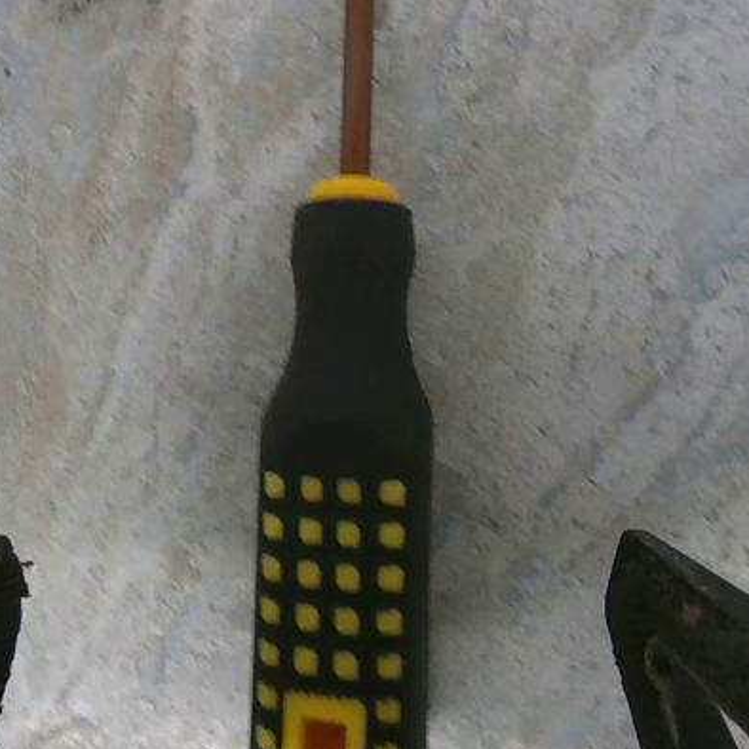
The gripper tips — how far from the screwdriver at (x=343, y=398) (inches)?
1 in

